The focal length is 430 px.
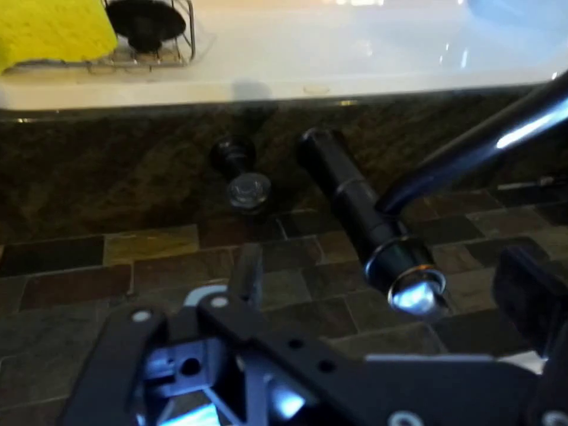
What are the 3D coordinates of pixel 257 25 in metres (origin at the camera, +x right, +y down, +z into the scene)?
(-0.035, -0.246, 0.572)

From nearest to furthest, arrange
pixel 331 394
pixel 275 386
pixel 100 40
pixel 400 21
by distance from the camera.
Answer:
pixel 331 394, pixel 275 386, pixel 100 40, pixel 400 21

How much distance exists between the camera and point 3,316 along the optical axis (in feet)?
1.298

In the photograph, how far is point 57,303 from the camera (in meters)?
0.410

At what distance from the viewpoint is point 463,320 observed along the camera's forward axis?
41.2 cm

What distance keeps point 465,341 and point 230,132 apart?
12.01 inches

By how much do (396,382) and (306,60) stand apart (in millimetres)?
484

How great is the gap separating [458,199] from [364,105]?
0.206 m

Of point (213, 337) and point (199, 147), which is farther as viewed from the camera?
point (199, 147)

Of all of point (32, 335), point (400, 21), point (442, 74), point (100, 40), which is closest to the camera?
point (32, 335)

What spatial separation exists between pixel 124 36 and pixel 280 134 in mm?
189

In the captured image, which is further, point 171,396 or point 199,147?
point 199,147

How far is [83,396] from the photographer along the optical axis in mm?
83

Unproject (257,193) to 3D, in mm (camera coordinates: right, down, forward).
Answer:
(-21, -16, 348)

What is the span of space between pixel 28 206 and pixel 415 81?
43.7 cm

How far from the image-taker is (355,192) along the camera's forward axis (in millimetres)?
387

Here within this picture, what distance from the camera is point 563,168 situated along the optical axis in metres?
0.616

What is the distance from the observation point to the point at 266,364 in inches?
3.52

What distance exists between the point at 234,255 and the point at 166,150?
5.14 inches

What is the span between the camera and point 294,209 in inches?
21.16

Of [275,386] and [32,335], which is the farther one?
[32,335]

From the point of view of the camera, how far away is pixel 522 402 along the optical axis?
0.248 feet

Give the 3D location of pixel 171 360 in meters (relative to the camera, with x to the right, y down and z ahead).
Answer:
(-0.029, 0.038, 0.112)
